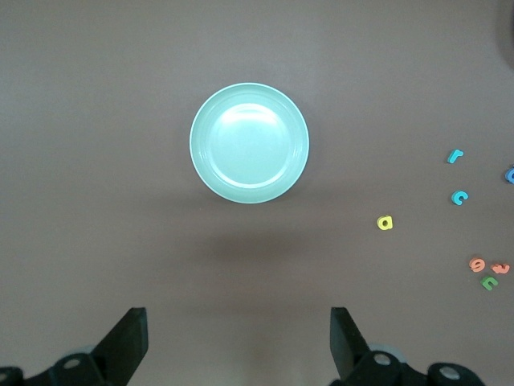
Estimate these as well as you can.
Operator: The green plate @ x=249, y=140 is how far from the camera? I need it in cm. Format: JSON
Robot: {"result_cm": 52.9}
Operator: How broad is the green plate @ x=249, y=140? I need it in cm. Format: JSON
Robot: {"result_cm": 19.6}
